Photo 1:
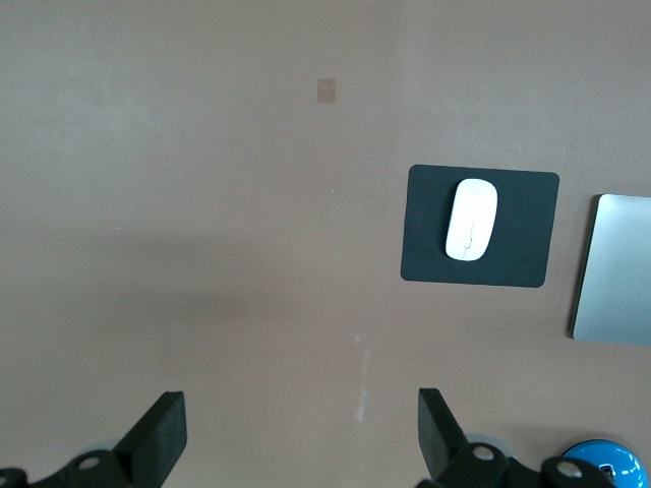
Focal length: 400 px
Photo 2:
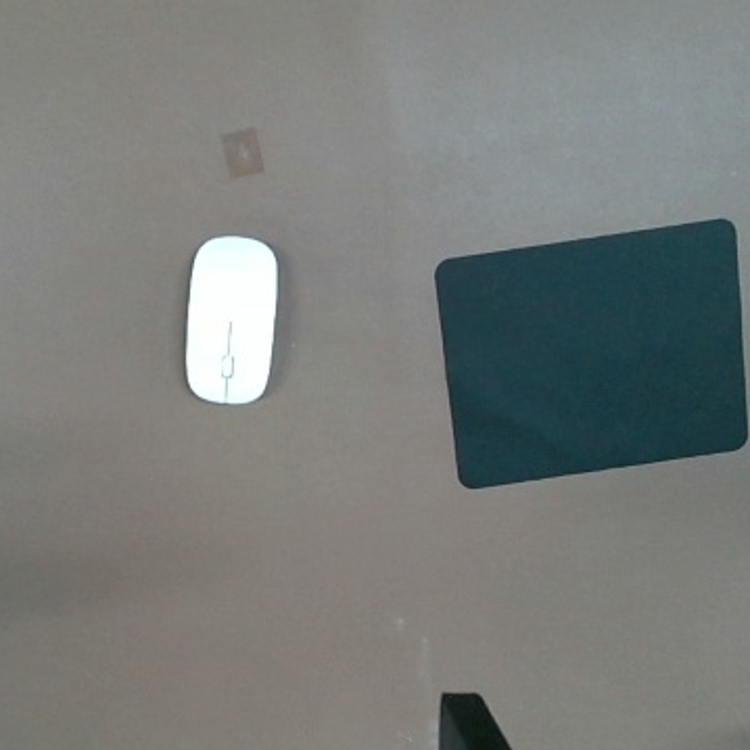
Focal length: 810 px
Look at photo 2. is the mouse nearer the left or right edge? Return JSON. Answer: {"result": "left"}
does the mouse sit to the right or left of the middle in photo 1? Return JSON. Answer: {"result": "right"}
